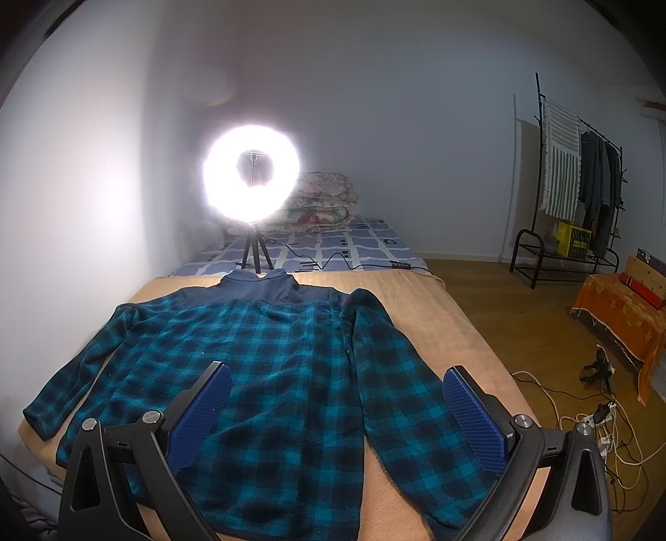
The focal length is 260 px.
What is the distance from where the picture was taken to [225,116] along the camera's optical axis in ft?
3.801

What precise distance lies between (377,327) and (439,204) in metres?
1.694

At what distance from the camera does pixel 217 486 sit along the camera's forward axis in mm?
216

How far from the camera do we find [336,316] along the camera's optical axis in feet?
1.799

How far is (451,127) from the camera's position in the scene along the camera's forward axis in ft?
4.994

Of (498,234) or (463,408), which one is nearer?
(463,408)

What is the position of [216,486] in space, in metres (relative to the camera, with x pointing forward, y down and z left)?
(0.216, 0.234, 0.140)

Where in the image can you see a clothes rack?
(579,187)

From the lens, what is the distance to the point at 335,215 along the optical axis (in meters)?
1.325

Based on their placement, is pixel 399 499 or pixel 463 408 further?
pixel 399 499

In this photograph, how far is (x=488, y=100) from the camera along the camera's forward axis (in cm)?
139.2

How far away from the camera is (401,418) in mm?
317

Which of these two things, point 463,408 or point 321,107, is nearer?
point 463,408

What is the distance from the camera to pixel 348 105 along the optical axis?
4.671ft

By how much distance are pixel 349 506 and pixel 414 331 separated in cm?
37.8

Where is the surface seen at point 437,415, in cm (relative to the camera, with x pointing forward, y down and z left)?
(31.4, 17.8, -14.7)

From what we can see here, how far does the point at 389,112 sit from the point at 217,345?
179.2 cm

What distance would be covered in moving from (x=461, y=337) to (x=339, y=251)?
0.642 metres
